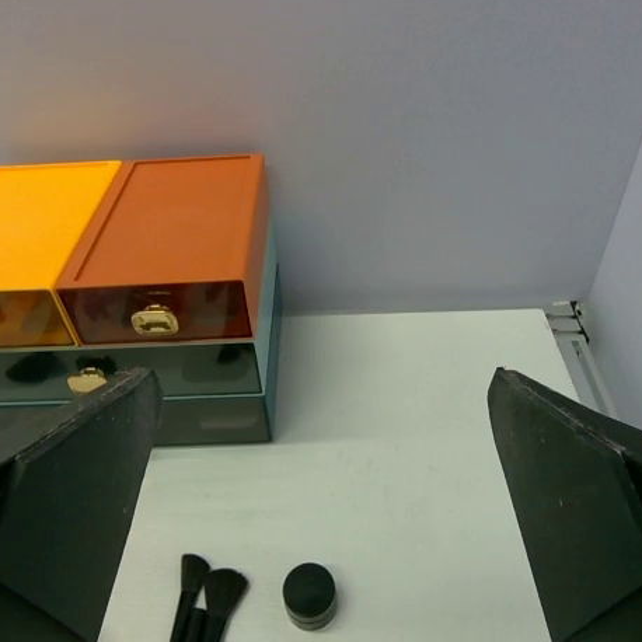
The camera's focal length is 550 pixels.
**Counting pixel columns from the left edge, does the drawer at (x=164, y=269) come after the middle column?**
no

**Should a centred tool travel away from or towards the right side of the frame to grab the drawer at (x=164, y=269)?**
away from

